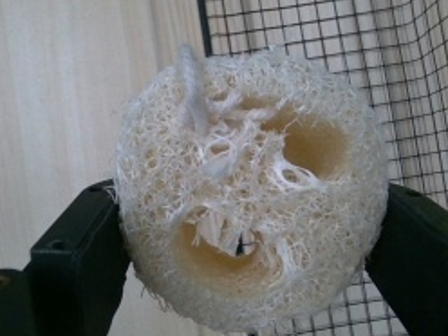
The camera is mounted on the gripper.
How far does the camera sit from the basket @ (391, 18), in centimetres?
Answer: Roughly 27.0 centimetres.
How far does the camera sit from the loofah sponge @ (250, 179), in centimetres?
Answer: Roughly 6.9 centimetres.
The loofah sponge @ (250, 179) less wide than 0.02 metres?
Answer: Nope.
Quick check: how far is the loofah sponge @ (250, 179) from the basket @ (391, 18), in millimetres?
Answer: It's about 258 millimetres.
